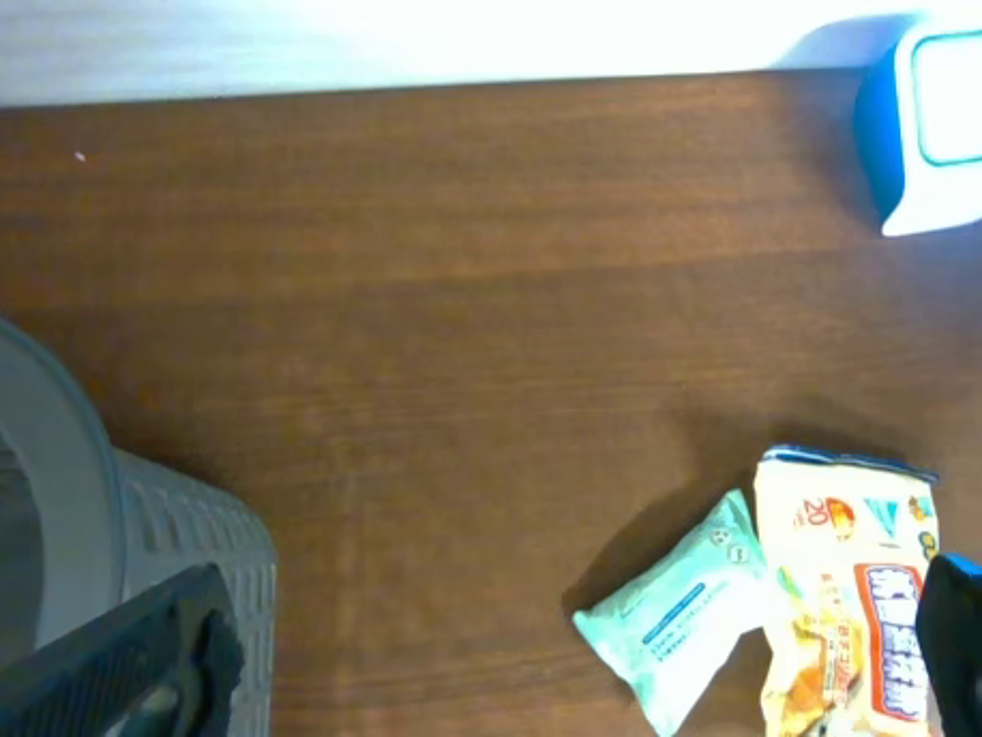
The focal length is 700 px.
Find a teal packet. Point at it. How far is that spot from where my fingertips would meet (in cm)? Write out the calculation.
Where the fingertips would meet: at (576, 600), depth ≈ 9.5 cm
Teal packet: at (667, 626), depth ≈ 41.6 cm
Forward = object depth - fingertip depth = 41.6 - 9.5 = 32.1 cm
Right of the fingertips ≈ 5.2 cm
Down from the fingertips ≈ 13.0 cm
Straight-line distance = √(forward² + right² + down²) = √(32.1² + 5.2² + 13.0²) = 35.0 cm
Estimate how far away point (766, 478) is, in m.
0.428
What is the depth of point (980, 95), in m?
0.453
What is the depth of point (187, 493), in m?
0.320
